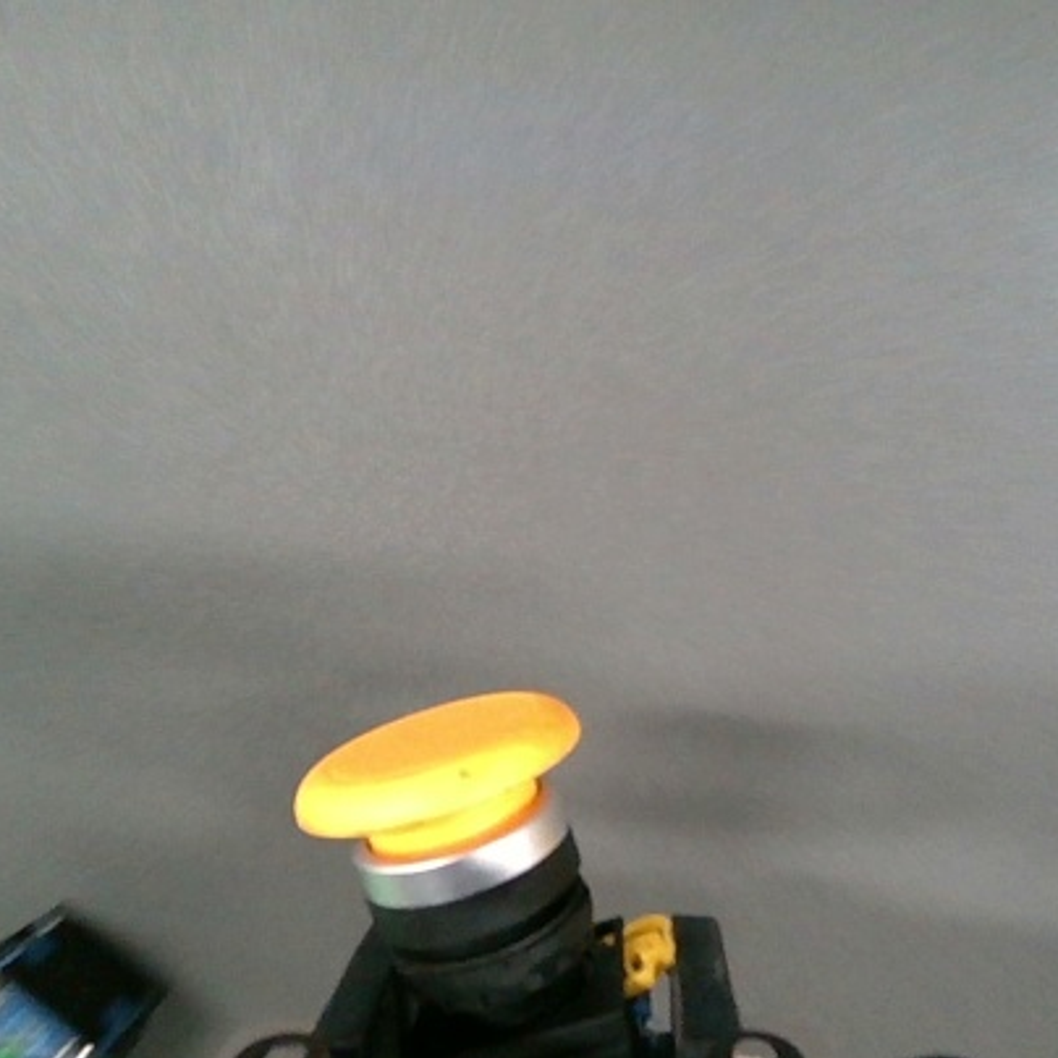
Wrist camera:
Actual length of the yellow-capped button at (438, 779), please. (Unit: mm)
39
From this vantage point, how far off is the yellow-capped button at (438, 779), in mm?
134
